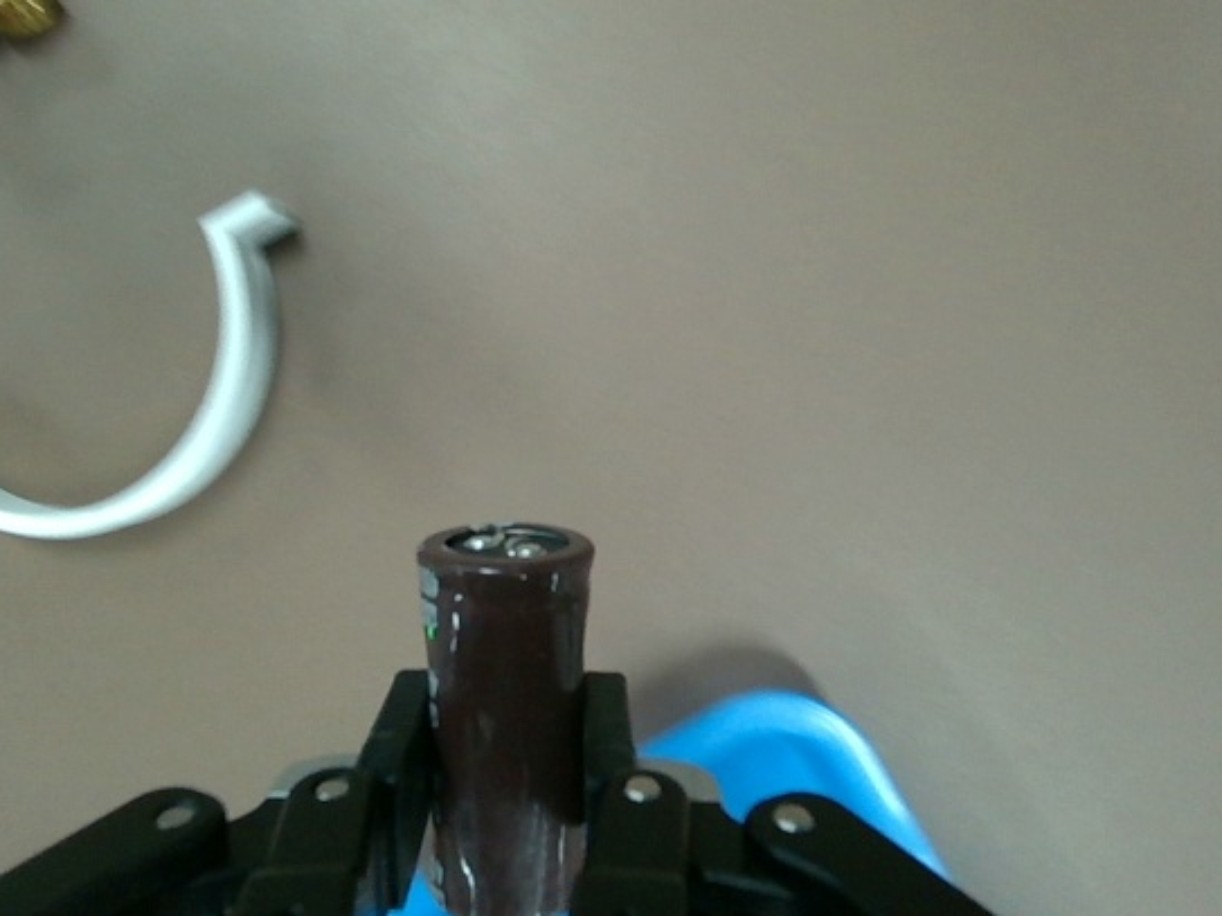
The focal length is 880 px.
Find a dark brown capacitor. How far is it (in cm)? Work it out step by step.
Position in the image: (502, 584)
Edge pixels: (433, 725), (579, 725)
Apparent size = 579 - 433 = 146 px
Real size: about 2.3 cm
Depth = focal length * real size / apparent size = 880 * 2.3 / 146 = 13.9 cm
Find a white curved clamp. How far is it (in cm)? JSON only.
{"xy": [248, 223], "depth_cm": 32.3}
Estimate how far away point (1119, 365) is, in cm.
32.3
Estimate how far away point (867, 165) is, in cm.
33.0
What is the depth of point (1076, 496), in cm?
32.5
